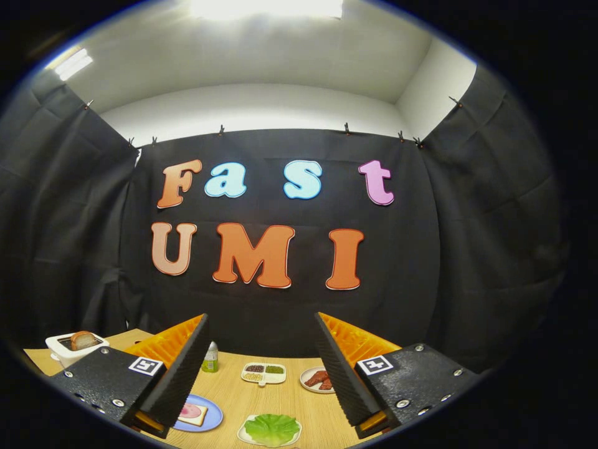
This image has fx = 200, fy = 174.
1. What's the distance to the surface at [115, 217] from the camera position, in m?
~0.914 m
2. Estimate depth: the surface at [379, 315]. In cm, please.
~83.9 cm
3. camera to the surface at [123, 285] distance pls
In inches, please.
~33.2 in
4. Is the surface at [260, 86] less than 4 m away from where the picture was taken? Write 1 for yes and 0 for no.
1
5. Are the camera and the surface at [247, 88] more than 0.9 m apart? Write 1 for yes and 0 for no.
1
